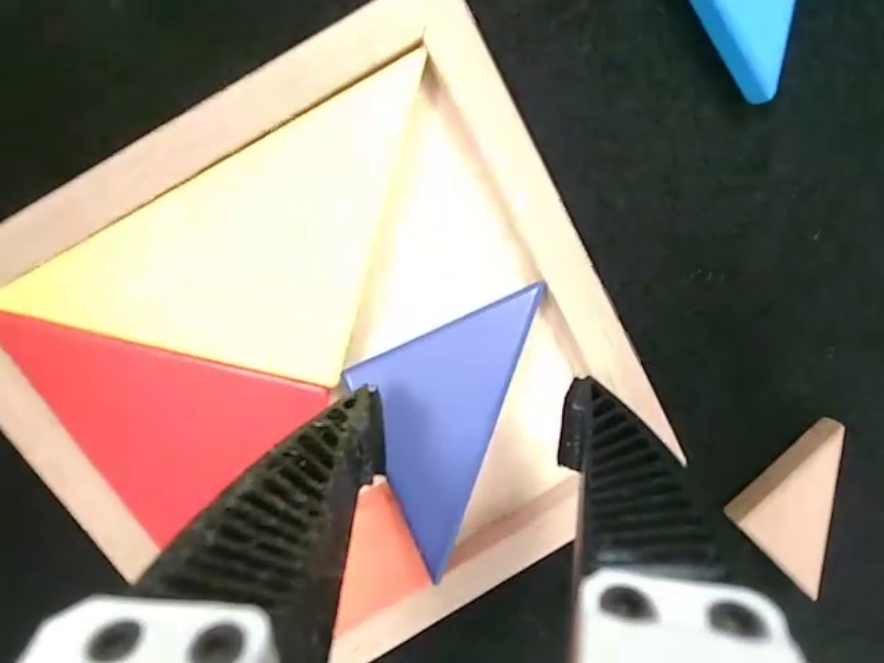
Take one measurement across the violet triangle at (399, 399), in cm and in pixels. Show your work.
Actual size ≈ 3.7 cm
Opposite edges: (342, 379), (492, 433)
Size in the image = √((492 - 342)² + (433 - 379)²) = 159 px
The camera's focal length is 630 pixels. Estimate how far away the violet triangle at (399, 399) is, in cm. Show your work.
Depth = focal length × actual size / size in the image = 630 × 3.7 / 159 = 14.7 cm
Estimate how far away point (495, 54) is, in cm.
13.6
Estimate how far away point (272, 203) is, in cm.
13.3
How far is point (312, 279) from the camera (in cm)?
13.8
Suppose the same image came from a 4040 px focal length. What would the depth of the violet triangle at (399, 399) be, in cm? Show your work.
Depth = focal length × actual size / size in the image = 4040 × 3.7 / 159 = 94.0 cm
